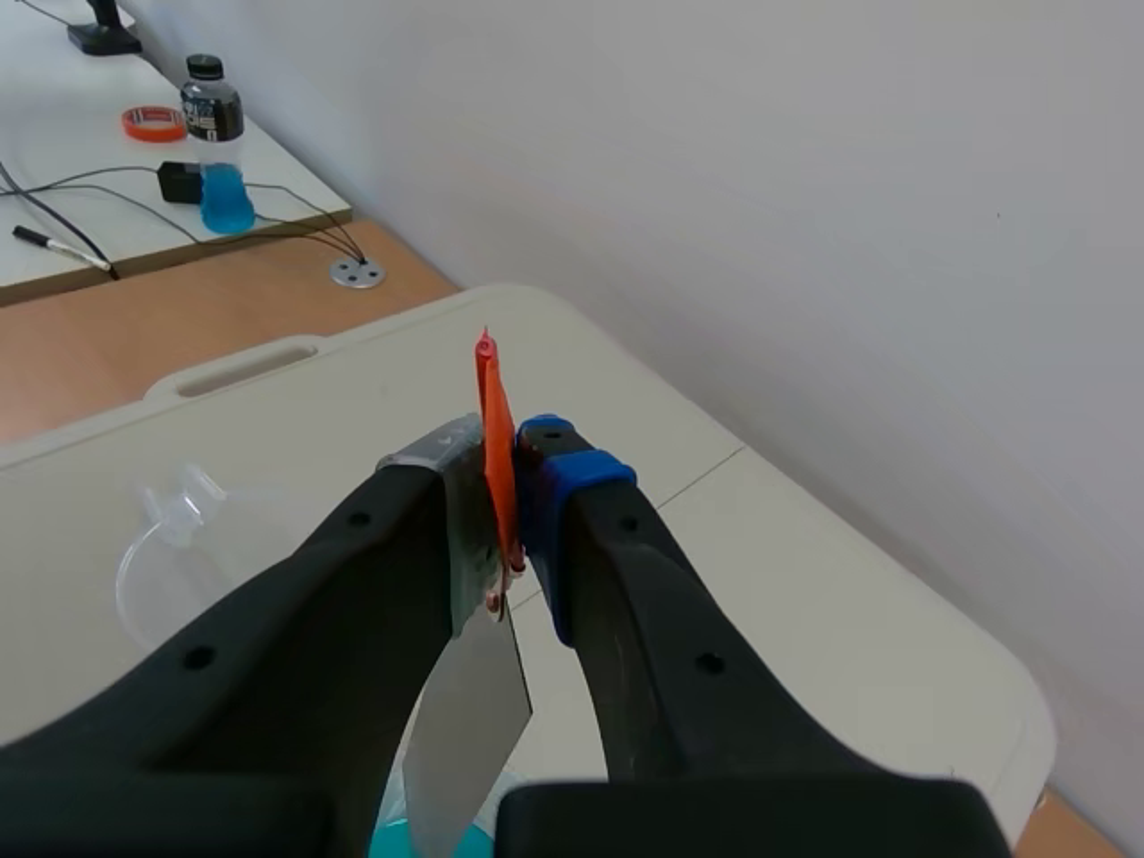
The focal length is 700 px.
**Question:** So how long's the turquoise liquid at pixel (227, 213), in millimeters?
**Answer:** Looks like 90mm.

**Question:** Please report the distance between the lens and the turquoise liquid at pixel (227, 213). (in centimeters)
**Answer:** 96.4cm from the camera.

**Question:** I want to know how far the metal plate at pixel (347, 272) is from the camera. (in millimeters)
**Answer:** Somewhere near 976mm.

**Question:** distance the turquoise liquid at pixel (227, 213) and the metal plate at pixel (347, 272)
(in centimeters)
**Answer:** 18.4cm or so.

